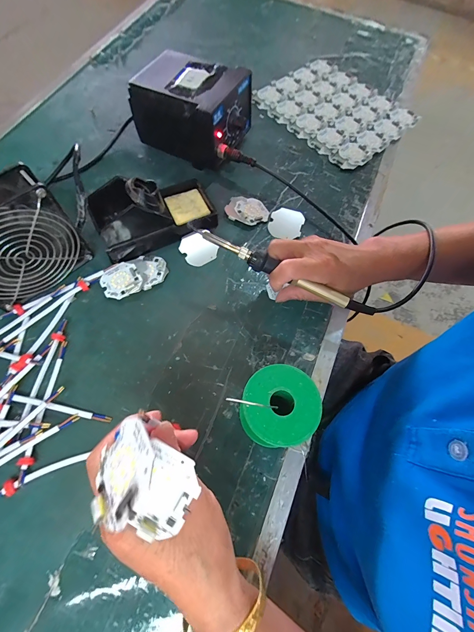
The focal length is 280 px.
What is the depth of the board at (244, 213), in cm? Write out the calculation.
Opposite edges: (225, 206), (268, 217)
Actual size ≈ 6.5 cm
Apparent size = √((268 − 225)² + (217 − 206)²) = 44 px
Distance from the camera = focal length × actual size ÷ apparent size = 280 × 6.5 ÷ 44 = 41.4 cm
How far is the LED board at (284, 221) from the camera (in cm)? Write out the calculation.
Opposite edges: (267, 223), (304, 223)
Actual size ≈ 5.2 cm
Apparent size = 304 − 267 = 37 px
Distance from the camera = focal length × actual size ÷ apparent size = 280 × 5.2 ÷ 37 = 39.4 cm
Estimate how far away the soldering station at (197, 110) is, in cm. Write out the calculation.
Opposite edges: (128, 103), (251, 103)
Actual size ≈ 18.3 cm
Apparent size = 251 − 128 = 123 px
Distance from the camera = focal length × actual size ÷ apparent size = 280 × 18.3 ÷ 123 = 41.7 cm
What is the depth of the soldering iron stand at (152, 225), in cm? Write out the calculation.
Opposite edges: (94, 228), (202, 188)
Actual size ≈ 14.6 cm
Apparent size = √((202 − 94)² + (228 − 188)²) = 115 px
Distance from the camera = focal length × actual size ÷ apparent size = 280 × 14.6 ÷ 115 = 35.5 cm
